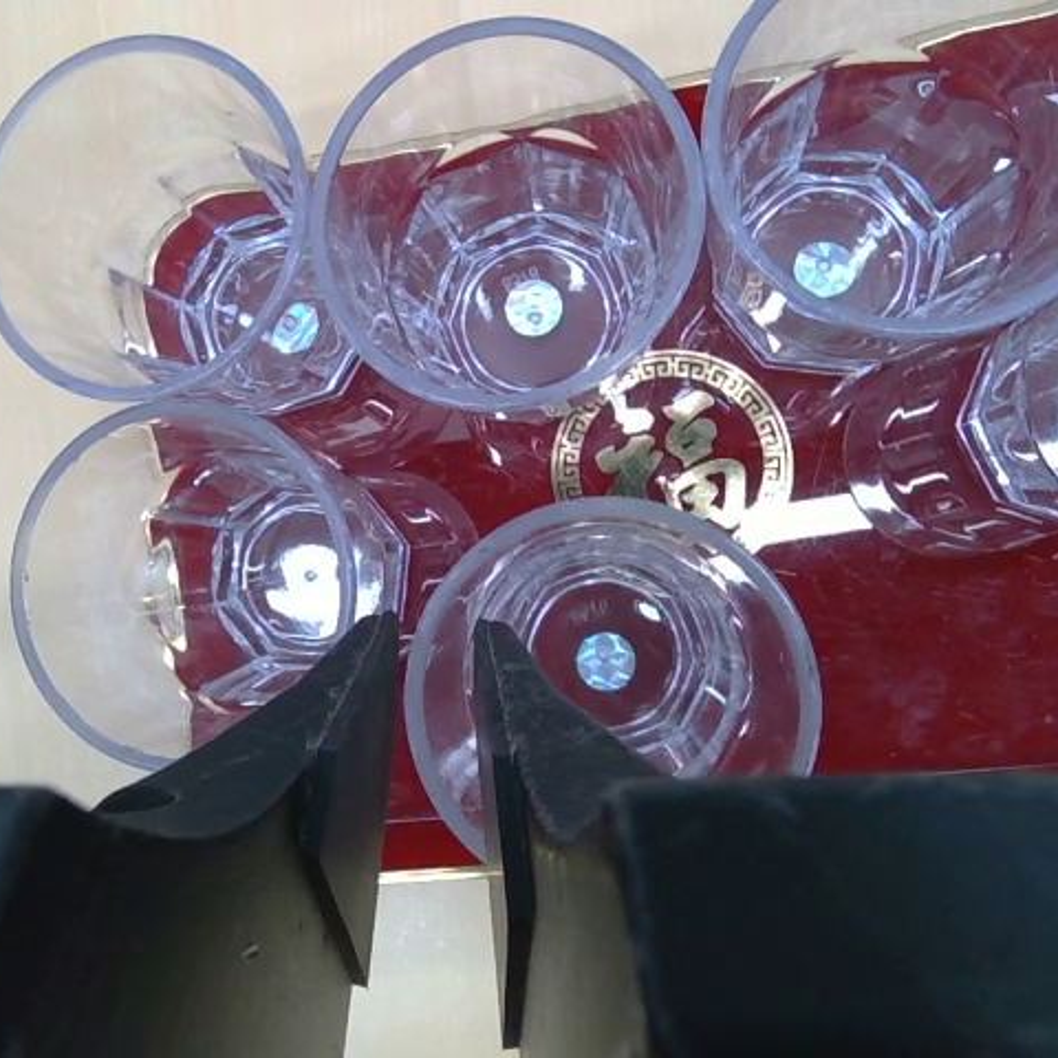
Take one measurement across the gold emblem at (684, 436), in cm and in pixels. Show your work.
Physical span ~ 5.2 cm
Edges: (568, 413), (791, 457)
Span in pixels = sqrt((791 - 568)**2 + (457 - 413)**2) = 227 px
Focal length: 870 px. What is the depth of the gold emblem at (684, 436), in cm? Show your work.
Depth = focal length * physical span / span in pixels = 870 * 5.2 / 227 = 19.9 cm
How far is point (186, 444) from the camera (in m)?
0.200
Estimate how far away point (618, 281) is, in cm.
19.5
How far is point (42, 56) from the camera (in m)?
0.231
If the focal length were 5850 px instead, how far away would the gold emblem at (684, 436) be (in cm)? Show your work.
Depth = focal length * physical span / span in pixels = 5850 * 5.2 / 227 = 134.0 cm
